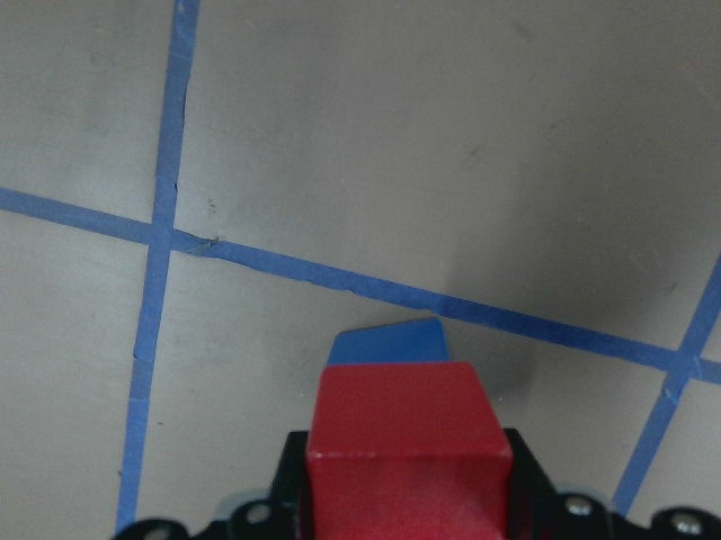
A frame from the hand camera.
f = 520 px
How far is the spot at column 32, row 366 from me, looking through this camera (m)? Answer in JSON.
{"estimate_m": 0.255}
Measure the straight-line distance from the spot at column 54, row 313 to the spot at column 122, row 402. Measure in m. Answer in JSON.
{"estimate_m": 0.053}
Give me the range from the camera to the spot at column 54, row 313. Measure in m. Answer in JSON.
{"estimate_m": 0.247}
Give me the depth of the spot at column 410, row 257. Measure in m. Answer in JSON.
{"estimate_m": 0.225}
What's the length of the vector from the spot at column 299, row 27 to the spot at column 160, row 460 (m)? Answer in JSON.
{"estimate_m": 0.215}
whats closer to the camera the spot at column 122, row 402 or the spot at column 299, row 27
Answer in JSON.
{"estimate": "spot at column 299, row 27"}
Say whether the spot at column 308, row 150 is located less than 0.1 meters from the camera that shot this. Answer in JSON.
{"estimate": false}
